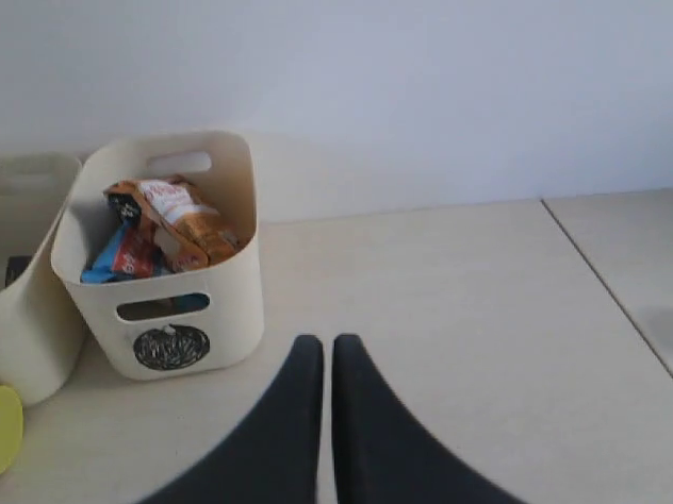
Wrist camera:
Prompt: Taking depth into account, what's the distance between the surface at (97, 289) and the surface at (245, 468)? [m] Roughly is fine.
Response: Around 0.40 m.

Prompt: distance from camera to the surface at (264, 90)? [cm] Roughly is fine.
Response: It's 59 cm away.

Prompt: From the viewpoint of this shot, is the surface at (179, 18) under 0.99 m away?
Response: Yes.

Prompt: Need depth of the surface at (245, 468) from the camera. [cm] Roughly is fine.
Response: 7 cm.

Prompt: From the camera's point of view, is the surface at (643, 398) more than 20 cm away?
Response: Yes.

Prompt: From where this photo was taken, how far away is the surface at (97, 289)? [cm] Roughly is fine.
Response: That's 43 cm.

